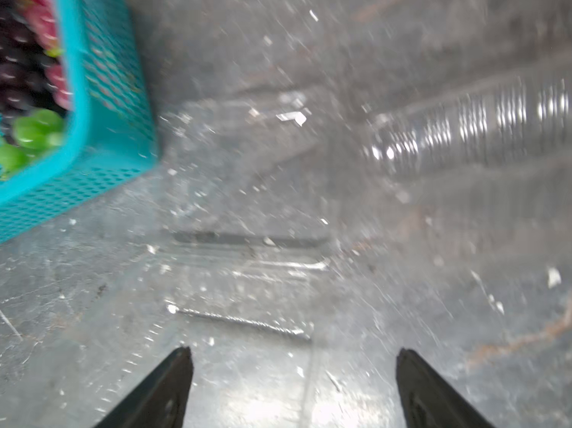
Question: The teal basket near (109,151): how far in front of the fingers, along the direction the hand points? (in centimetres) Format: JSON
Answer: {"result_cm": 12.2}

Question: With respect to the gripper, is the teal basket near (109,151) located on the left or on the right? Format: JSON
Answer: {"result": "left"}

